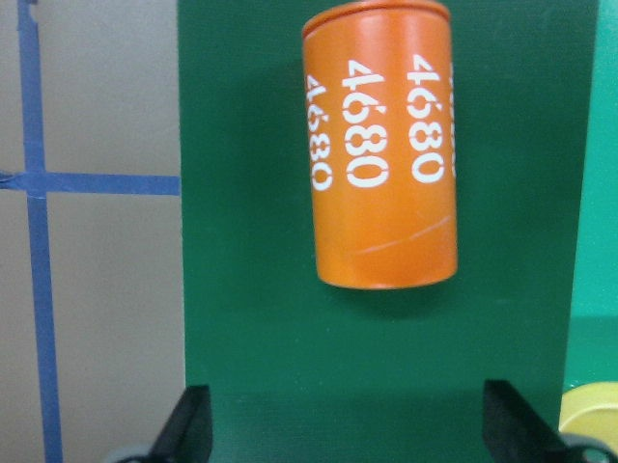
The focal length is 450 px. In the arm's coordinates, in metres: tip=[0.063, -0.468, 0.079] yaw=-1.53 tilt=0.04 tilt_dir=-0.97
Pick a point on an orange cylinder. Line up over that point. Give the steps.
Orange cylinder: pixel (379, 68)
Going straight down, the gripper lands at: (340, 376)
Offset right in the image ≈ 0.008 m
Offset up in the image ≈ 0.106 m
Image right, in the arm's axes = (cos(yaw), sin(yaw)) = (cos(-1.53), sin(-1.53)) = (0.041, -0.999)
Image up, in the arm's axes = (-sin(yaw), cos(yaw)) = (0.999, 0.041)
Move = offset right × image right + offset up × image up = 0.008 × (0.041, -0.999) + 0.106 × (0.999, 0.041) = (0.106, -0.004) m
Goal = tip + move = (0.063, -0.468) + (0.106, -0.004) = (0.169, -0.472) m
Length of the move = √(0.106² + (-0.004)²) = 0.106 m
Lined up before the move (within 0.02 m)? 0.106 ≥ 0.02, so no
